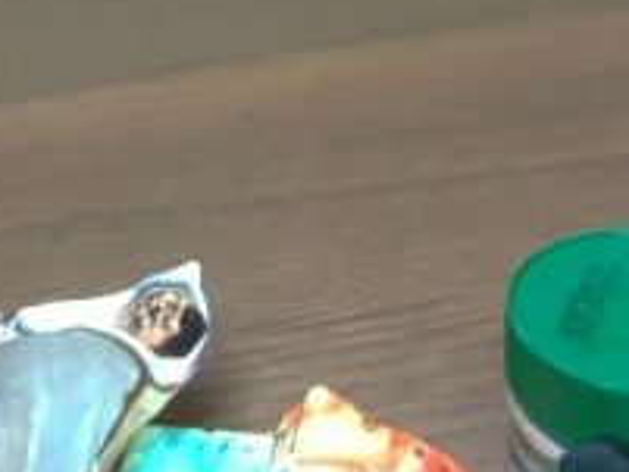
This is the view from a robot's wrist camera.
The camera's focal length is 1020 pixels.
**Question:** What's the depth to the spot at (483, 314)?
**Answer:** 40.7 centimetres.

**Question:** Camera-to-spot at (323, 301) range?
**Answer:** 42.0 centimetres.

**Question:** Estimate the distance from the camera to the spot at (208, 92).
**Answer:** 59.4 centimetres.

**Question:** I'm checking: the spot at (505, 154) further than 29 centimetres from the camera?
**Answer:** Yes.

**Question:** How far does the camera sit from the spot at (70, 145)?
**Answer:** 55.7 centimetres.

